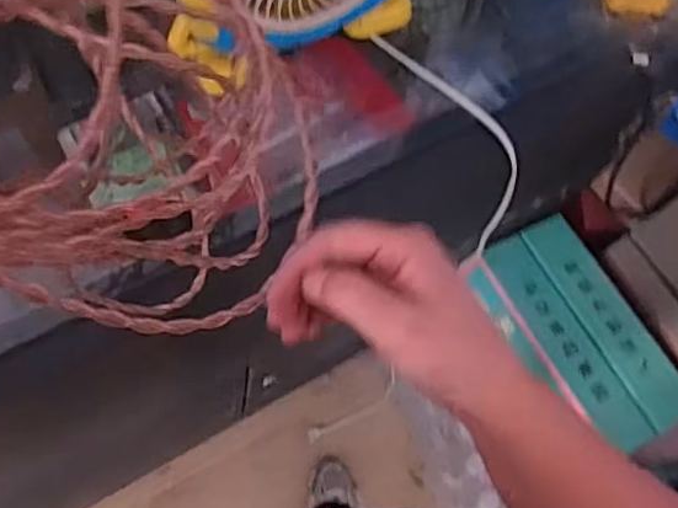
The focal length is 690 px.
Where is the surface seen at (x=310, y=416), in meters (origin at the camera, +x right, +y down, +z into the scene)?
(-0.062, 0.311, 1.385)

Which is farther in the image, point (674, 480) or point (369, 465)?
point (369, 465)

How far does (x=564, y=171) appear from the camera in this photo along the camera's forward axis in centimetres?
92.3

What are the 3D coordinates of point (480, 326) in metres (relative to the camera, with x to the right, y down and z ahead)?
(0.067, 0.034, 0.355)

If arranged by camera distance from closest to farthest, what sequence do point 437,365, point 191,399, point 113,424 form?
point 437,365 → point 113,424 → point 191,399

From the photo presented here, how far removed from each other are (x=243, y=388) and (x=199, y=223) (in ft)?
2.163

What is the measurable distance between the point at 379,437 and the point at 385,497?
0.105 meters

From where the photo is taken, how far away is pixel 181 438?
3.353ft

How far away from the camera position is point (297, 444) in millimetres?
1380

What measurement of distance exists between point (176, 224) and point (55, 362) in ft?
1.329

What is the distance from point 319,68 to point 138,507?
0.910 metres

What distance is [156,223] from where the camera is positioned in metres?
0.367

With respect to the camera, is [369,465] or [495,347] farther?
[369,465]

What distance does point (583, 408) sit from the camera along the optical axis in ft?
3.415

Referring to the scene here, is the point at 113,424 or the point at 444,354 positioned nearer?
the point at 444,354

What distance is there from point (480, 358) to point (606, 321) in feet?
2.639

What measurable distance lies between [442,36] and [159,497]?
96.4 cm

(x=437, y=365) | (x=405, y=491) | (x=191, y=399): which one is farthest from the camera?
(x=405, y=491)

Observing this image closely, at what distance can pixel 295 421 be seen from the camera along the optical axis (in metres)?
1.385

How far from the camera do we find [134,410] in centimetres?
89.1

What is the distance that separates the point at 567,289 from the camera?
1092 mm

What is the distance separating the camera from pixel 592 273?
1103mm

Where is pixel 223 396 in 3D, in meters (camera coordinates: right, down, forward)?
(-0.171, 0.204, 1.011)
